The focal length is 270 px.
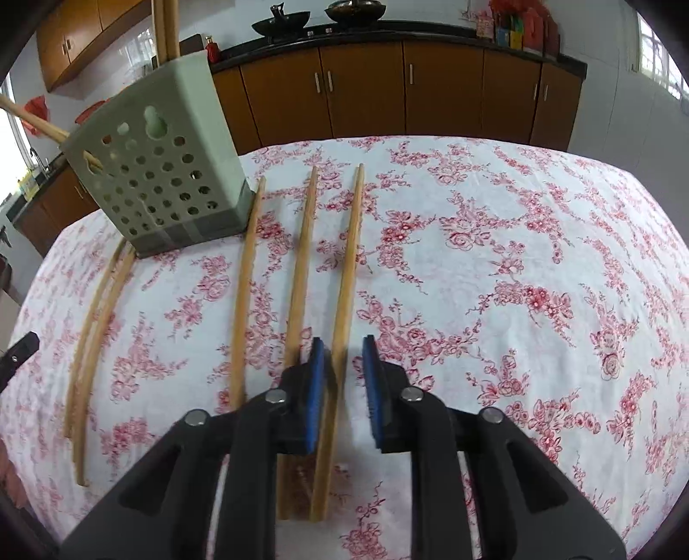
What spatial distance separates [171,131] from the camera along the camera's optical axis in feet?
0.393

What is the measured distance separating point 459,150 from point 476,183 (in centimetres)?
6.7

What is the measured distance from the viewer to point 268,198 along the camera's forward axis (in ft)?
0.730

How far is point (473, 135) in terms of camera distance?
1173 mm

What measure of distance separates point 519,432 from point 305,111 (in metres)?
1.371

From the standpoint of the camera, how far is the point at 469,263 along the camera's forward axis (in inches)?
6.15

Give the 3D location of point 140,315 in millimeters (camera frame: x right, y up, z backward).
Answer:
(-157, -26, -159)

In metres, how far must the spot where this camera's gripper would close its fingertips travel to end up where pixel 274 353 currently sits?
0.038

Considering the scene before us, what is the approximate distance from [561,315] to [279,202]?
0.757ft

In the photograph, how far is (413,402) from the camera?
2.93 inches

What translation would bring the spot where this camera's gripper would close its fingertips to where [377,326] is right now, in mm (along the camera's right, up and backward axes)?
(17, 12, -8)

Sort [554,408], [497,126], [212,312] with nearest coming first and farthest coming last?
[554,408], [212,312], [497,126]

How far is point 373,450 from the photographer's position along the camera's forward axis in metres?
0.100

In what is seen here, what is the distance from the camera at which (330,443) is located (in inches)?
4.08

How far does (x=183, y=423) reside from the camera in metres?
0.060

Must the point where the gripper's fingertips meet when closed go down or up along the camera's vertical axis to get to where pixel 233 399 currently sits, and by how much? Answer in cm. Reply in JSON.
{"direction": "down", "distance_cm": 2.5}

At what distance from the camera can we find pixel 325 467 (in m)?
0.097

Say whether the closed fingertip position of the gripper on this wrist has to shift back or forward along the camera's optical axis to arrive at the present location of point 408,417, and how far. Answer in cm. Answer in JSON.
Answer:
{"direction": "back", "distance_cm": 5.7}

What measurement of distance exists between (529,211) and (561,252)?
49 mm

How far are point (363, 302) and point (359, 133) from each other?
130.4 centimetres

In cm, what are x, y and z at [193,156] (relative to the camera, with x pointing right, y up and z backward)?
(-9.9, 8.2, -14.0)

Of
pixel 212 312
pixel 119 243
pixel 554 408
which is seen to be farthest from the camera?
pixel 119 243

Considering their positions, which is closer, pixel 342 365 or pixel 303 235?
pixel 342 365

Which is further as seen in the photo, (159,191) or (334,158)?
(334,158)

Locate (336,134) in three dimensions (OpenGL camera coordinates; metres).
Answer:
(-0.036, 0.747, -1.201)

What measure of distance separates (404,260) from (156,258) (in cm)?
21.0
